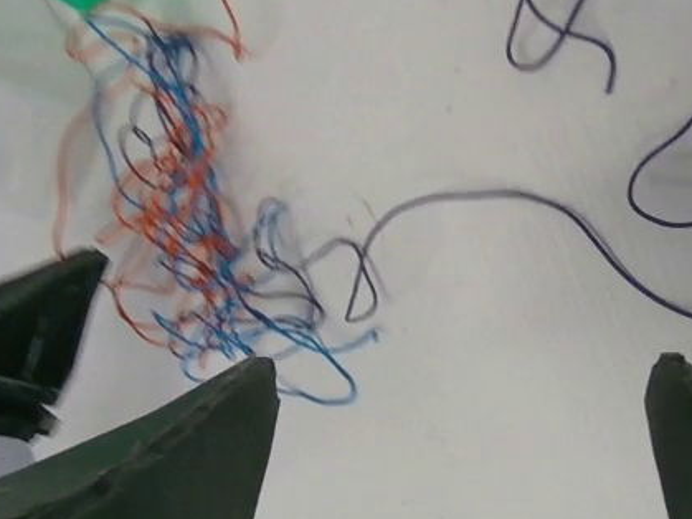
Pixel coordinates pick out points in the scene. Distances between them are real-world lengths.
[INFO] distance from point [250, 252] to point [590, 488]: 232 mm
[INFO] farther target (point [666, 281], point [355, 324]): point [355, 324]
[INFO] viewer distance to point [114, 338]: 579 mm
